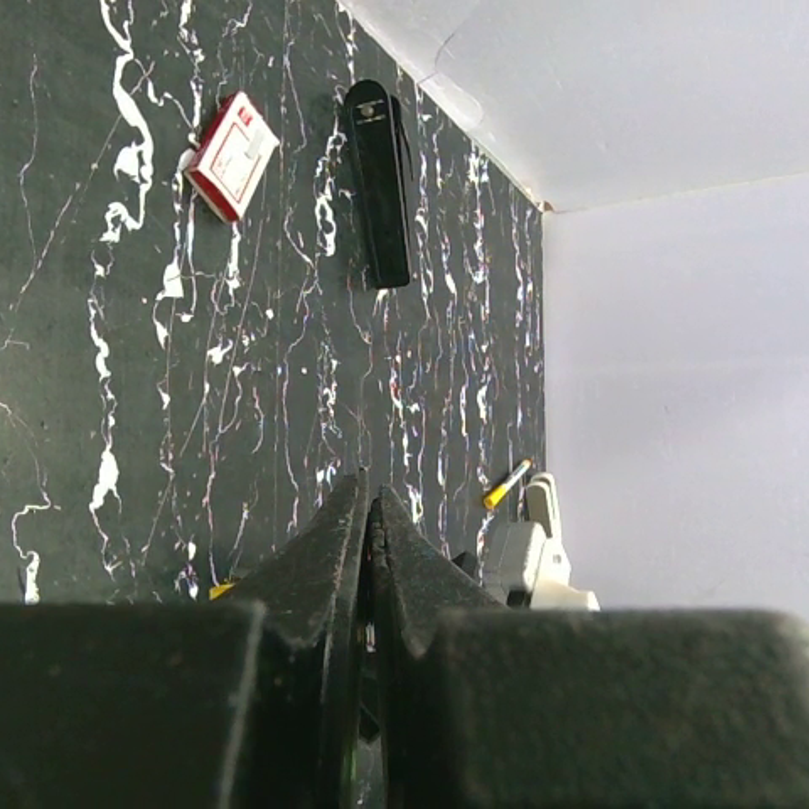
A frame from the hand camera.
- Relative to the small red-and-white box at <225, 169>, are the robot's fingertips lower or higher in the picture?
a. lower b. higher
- a
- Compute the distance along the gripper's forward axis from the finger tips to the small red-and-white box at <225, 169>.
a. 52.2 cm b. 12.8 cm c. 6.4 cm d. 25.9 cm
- d
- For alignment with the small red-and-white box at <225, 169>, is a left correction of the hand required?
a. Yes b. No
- a
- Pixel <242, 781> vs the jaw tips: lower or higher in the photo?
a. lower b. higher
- a
